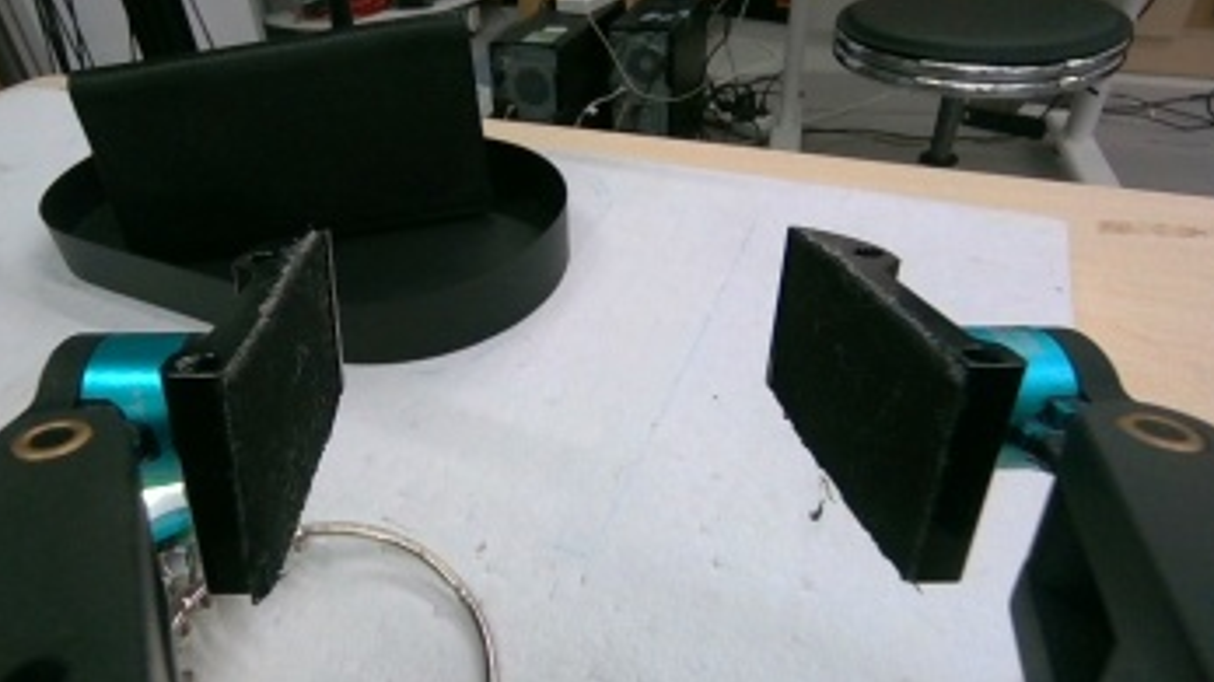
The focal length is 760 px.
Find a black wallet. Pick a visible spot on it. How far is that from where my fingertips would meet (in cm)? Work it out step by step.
Where the fingertips would meet: at (556, 368), depth ≈ 11.2 cm
Black wallet: at (267, 141), depth ≈ 36.2 cm
Forward = object depth − fingertip depth = 36.2 − 11.2 = 25.0 cm
Right of the fingertips ≈ -11.8 cm
Down from the fingertips ≈ -9.4 cm
Total distance = √(forward² + right² + down²) = √(25.0² + (-11.8)² + (-9.4)²) = 29.2 cm
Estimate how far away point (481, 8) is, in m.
3.10
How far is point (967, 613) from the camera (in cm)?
19.4
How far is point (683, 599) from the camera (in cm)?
20.6
